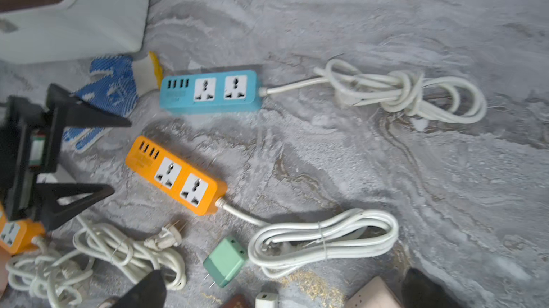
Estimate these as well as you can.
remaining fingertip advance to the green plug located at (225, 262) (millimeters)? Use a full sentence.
Counting only the direction the gripper points, the green plug located at (225, 262) is ahead of the jaw tips by 158 mm.
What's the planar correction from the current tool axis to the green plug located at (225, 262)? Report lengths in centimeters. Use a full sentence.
The alignment correction needed for the green plug located at (225, 262) in the gripper frame is 8 cm left and 18 cm down.
